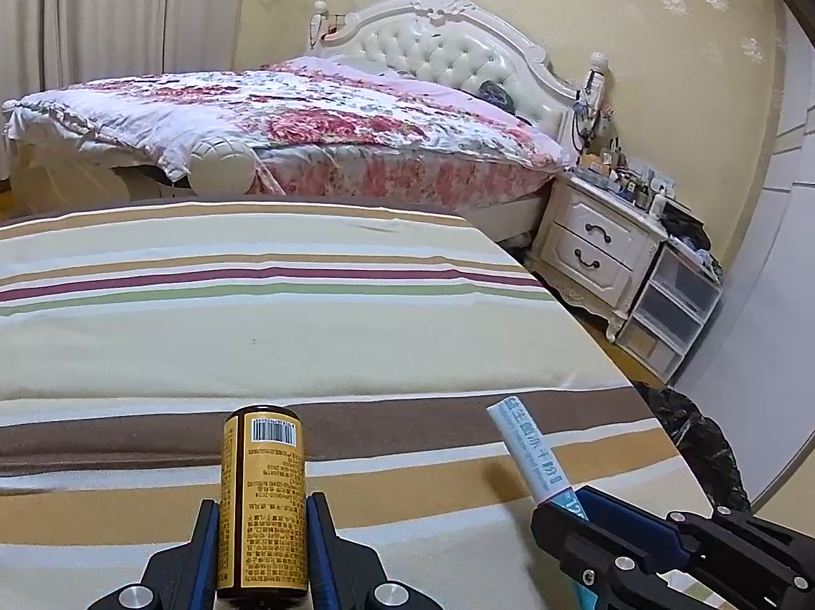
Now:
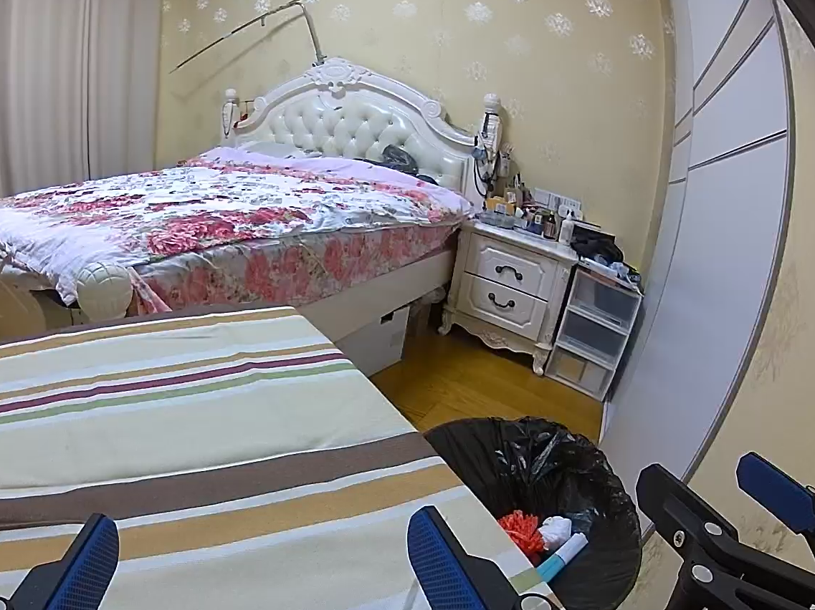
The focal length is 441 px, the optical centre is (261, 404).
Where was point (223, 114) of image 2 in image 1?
[310, 25]
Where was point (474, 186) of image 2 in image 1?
[570, 139]
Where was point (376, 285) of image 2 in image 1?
[475, 217]
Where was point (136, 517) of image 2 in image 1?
[387, 455]
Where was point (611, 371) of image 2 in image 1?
[680, 356]
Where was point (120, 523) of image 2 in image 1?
[367, 464]
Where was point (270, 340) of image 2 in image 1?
[461, 249]
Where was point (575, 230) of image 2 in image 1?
[667, 207]
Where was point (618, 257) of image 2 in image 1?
[706, 245]
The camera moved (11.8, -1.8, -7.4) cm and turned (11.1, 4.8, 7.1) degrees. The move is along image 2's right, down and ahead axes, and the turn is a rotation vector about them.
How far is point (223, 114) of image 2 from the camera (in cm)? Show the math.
Match in image 1: (310, 25)
Lens distortion: too large to triangulate
Estimated depth ≈ 264.3 cm
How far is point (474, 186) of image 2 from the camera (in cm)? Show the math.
Match in image 1: (570, 139)
Lens distortion: too large to triangulate
Estimated depth ≈ 179.6 cm
